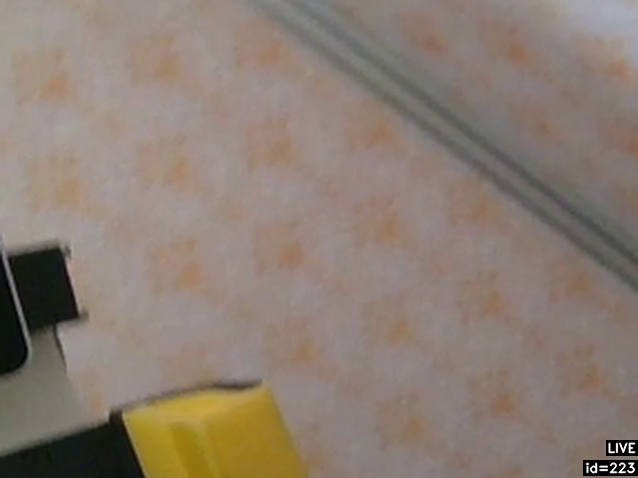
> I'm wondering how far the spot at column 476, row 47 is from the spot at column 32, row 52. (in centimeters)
roughly 38.2 centimetres
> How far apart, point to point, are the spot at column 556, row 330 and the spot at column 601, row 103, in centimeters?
roughly 24.7 centimetres
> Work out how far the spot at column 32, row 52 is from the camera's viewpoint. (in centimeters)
roughly 81.0 centimetres
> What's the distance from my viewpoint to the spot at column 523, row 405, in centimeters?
roughly 80.7 centimetres
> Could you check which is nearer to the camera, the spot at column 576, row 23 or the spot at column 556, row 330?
the spot at column 576, row 23
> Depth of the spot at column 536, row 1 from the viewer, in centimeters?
roughly 62.3 centimetres
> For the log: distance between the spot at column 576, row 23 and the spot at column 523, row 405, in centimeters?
roughly 36.8 centimetres
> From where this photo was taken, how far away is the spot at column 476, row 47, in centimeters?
roughly 72.3 centimetres
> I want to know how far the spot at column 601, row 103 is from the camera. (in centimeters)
roughly 67.1 centimetres
